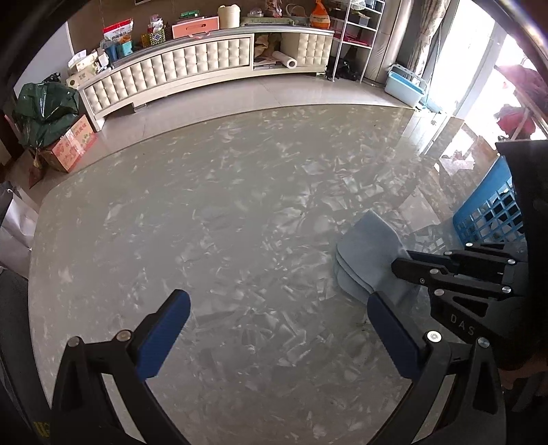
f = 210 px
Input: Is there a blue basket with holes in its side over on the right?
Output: Yes, there is
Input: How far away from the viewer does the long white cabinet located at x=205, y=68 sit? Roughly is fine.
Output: The depth of the long white cabinet located at x=205, y=68 is 926 mm.
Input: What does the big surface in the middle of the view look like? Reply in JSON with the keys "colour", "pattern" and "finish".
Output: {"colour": "grey", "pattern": "marbled", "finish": "shiny"}
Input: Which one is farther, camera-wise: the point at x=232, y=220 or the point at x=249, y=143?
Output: Of the point at x=232, y=220 and the point at x=249, y=143, the more remote from the camera is the point at x=249, y=143.
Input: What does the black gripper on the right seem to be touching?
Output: A grey cloth
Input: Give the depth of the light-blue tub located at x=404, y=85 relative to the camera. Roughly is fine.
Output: From where the picture was taken, the light-blue tub located at x=404, y=85 is about 1143 mm away.
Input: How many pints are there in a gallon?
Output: Eight pints
